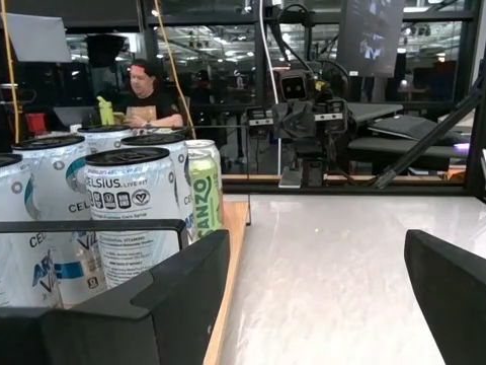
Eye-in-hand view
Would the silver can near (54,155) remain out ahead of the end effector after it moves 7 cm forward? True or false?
True

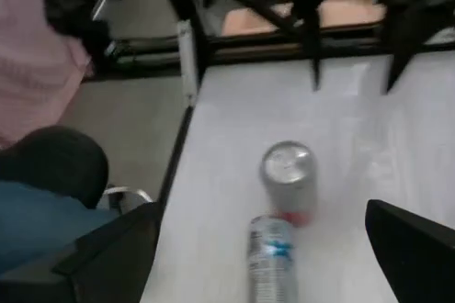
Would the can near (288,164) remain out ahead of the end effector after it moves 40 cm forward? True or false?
False

